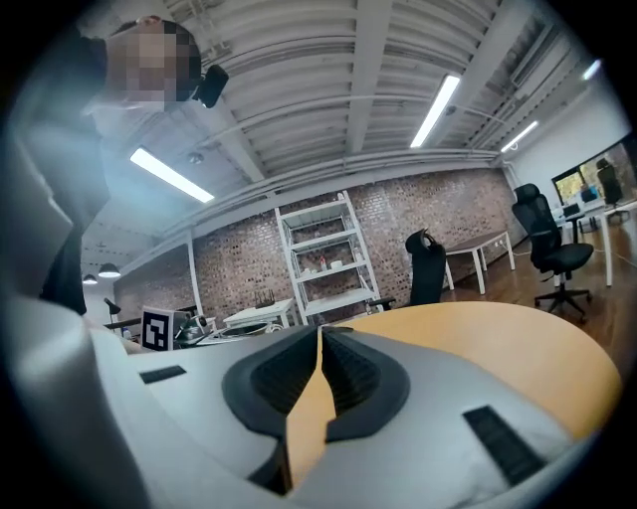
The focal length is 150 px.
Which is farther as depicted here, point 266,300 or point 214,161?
point 266,300

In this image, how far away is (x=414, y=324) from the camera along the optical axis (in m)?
0.48

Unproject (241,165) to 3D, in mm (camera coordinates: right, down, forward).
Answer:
(-1023, -1155, 1745)

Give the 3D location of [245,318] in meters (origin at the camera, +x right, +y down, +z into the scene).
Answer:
(-0.860, 0.808, 1.615)

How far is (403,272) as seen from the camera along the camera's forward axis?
2.34 meters

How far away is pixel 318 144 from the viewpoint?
2133 mm

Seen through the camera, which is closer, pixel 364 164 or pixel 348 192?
pixel 364 164

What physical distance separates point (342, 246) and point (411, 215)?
142.0cm

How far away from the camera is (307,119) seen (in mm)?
1622

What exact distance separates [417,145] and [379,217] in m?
1.29

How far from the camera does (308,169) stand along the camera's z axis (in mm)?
2120

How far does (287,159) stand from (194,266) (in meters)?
2.84

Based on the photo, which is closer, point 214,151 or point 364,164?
point 214,151

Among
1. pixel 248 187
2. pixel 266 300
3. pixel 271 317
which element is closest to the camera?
pixel 271 317

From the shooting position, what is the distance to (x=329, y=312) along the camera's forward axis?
233.0 cm

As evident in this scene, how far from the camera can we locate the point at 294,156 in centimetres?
227.8

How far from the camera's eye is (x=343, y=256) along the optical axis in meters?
2.44

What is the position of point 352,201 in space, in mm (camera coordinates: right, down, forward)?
(631, -892, 2580)

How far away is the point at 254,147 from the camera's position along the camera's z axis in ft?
6.05

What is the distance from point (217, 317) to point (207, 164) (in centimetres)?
278.0

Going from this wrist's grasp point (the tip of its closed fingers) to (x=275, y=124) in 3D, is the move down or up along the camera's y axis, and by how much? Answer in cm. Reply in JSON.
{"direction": "up", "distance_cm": 169.5}

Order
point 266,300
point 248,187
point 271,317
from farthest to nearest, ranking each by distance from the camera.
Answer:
point 266,300 → point 248,187 → point 271,317

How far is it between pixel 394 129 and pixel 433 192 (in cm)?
144.1

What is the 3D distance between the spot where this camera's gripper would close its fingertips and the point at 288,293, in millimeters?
2502

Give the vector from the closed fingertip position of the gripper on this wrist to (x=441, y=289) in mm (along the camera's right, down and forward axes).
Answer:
(760, 182, 643)

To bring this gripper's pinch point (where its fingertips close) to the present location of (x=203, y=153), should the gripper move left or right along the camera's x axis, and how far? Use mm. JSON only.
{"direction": "left", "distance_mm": 1603}

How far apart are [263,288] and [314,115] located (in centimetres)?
276.9
